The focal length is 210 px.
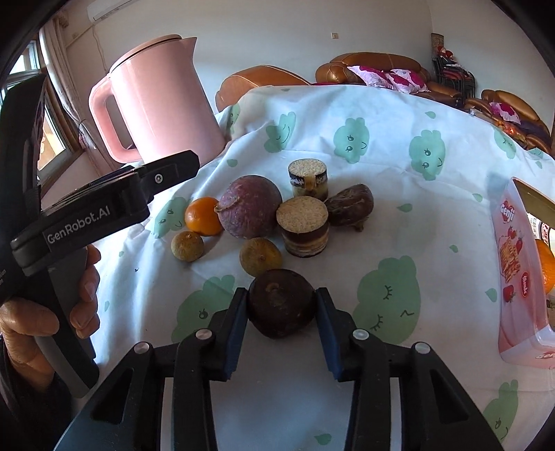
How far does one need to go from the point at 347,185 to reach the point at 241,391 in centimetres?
18.5

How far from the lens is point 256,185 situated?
0.139 metres

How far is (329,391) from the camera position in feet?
0.287

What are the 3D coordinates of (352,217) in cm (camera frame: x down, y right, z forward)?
(-1.4, 4.9, 13.8)

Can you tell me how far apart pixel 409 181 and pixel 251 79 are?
117.8 centimetres

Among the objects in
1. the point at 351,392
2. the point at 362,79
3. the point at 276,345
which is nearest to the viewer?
the point at 351,392

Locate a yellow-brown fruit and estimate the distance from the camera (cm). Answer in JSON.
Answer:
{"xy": [260, 256], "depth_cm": 13.1}

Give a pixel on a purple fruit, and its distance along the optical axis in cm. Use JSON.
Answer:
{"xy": [250, 211], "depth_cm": 13.5}

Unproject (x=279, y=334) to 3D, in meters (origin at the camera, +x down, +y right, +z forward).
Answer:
(0.050, -0.001, 0.104)

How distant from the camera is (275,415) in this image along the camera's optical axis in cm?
8.3

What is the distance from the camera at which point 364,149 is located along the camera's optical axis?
215 millimetres

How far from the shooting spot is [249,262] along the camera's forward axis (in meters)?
0.133

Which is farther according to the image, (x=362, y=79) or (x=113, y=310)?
(x=362, y=79)

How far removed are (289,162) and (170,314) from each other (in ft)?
0.641

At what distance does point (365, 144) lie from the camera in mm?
214

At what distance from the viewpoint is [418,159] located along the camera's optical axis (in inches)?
7.28

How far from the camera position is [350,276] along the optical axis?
5.19 inches

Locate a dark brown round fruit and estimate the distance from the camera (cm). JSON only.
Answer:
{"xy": [281, 301], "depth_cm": 10.5}

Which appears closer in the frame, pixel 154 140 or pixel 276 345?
pixel 276 345

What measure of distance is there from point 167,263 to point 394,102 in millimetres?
305

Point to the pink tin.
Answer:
(517,278)
